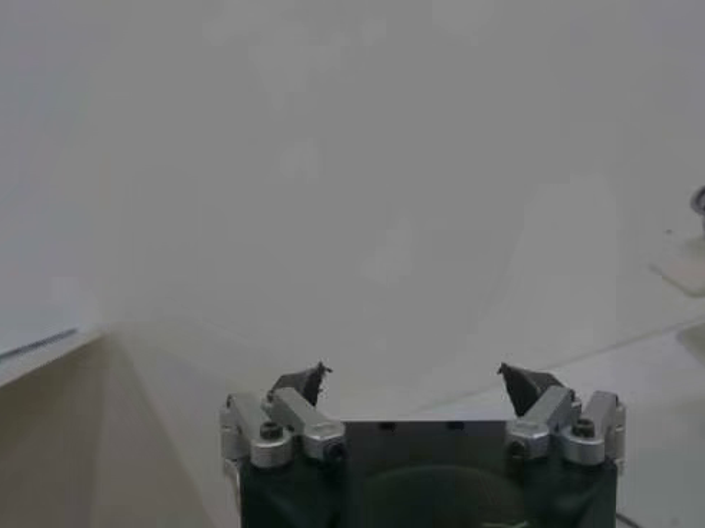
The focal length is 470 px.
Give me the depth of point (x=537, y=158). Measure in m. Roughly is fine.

0.58 metres

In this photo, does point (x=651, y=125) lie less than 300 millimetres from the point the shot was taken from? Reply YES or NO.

NO

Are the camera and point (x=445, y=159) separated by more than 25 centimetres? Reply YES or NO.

YES

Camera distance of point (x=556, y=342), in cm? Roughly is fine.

63 centimetres

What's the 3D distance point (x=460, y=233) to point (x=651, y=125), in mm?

271 millimetres

